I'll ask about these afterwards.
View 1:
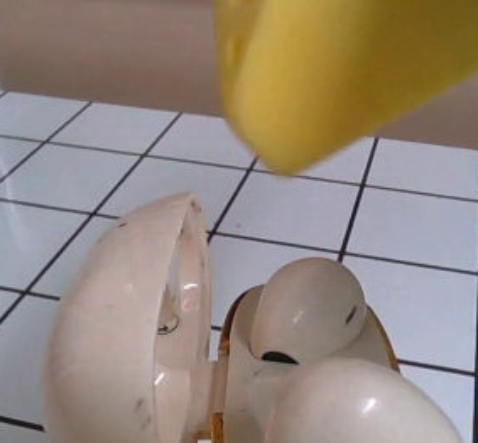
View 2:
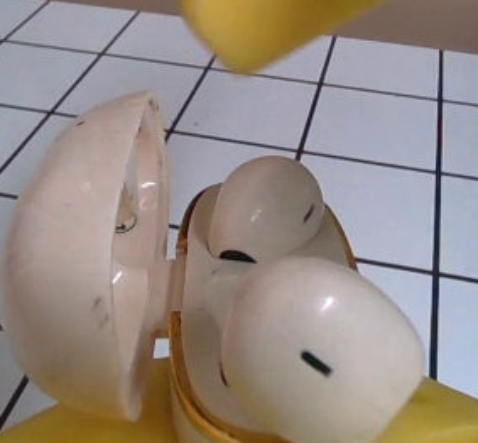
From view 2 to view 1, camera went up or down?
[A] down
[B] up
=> [B] up
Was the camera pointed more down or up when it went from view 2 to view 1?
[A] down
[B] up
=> [B] up
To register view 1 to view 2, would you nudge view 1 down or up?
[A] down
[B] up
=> [B] up
